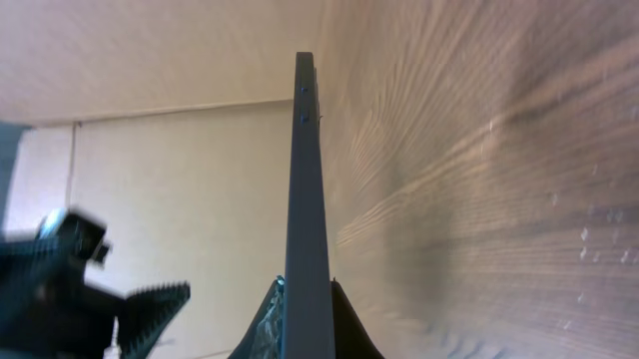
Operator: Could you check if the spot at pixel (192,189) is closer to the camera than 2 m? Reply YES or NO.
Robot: YES
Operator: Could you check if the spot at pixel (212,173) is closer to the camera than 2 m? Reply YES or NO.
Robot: YES
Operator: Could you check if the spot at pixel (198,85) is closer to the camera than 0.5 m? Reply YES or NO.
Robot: NO
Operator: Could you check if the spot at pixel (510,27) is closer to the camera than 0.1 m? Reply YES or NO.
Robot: NO
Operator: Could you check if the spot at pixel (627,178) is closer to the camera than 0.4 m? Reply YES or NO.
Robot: YES
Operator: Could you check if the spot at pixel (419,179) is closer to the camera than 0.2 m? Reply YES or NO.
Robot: NO
